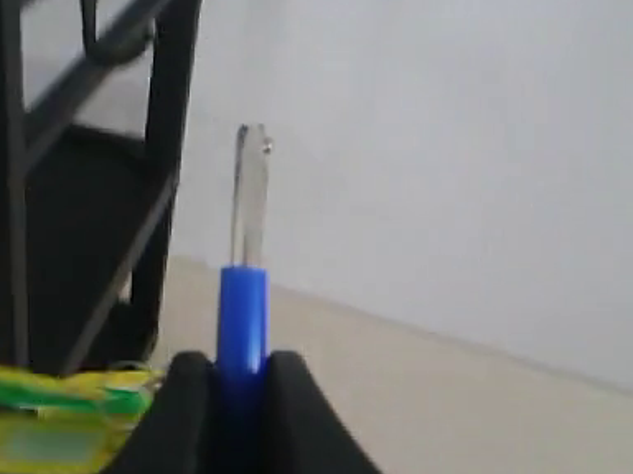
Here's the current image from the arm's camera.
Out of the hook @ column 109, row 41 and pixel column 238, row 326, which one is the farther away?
the hook @ column 109, row 41
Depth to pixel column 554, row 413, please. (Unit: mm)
646 mm
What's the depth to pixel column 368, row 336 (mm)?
667 mm
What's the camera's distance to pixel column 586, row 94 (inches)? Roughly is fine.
21 in
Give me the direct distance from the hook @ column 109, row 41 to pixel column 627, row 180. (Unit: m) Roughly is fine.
0.38 m
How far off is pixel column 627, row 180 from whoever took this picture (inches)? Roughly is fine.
22 in
